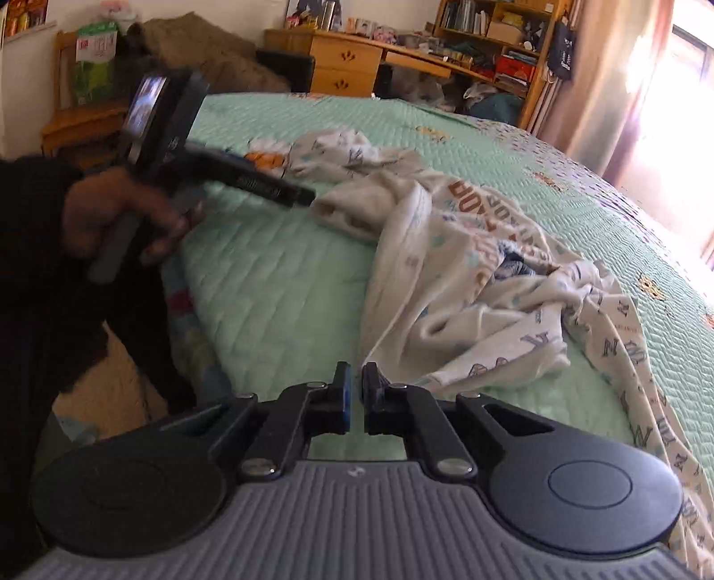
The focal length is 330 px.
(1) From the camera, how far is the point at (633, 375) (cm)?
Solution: 20.0 cm.
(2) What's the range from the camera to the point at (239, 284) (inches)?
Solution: 8.9 in.
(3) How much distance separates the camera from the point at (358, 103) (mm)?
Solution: 792 mm.
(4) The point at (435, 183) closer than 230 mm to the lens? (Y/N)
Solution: N.
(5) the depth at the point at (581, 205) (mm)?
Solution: 663 mm.
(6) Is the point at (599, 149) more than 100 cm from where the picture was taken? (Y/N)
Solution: Y.
